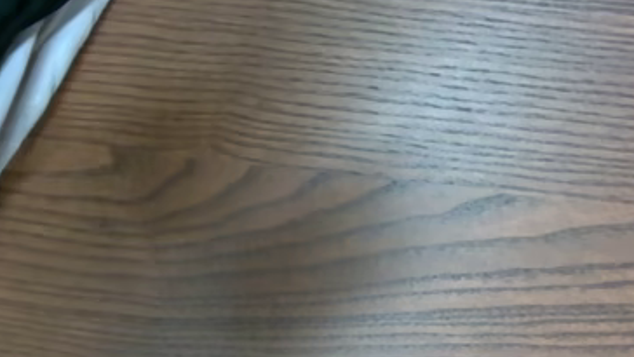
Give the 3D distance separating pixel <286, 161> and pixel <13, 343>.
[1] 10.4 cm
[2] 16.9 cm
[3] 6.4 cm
[2] 16.9 cm

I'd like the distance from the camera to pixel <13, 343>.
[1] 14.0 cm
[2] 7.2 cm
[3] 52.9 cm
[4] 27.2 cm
[4] 27.2 cm

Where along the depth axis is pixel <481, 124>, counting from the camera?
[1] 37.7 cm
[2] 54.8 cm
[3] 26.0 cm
[3] 26.0 cm

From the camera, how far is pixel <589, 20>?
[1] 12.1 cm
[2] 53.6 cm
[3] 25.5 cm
[3] 25.5 cm

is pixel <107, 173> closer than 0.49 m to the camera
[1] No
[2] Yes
[2] Yes

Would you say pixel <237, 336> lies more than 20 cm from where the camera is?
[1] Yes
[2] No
[1] Yes

